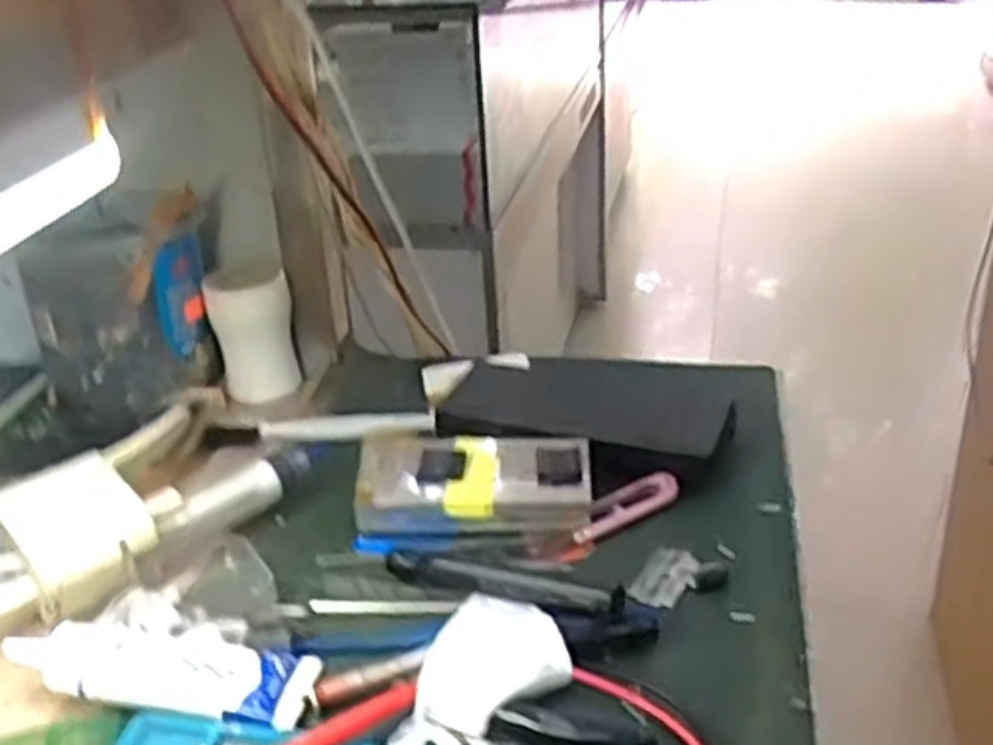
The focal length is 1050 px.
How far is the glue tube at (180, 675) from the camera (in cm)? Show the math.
Opposite edges: (1, 643), (312, 690)
True size ≈ 14.0 cm
Apparent size = sqrt((312 - 1)^2 + (690 - 643)^2) = 315 px
Distance from the camera = focal length * true size / apparent size = 1050 * 14.0 / 315 = 46.7 cm
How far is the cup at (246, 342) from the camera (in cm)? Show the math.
Opposite edges: (239, 266), (269, 402)
True size ≈ 9.3 cm
Apparent size = sqrt((269 - 239)^2 + (402 - 266)^2) = 139 px
Distance from the camera = focal length * true size / apparent size = 1050 * 9.3 / 139 = 70.3 cm
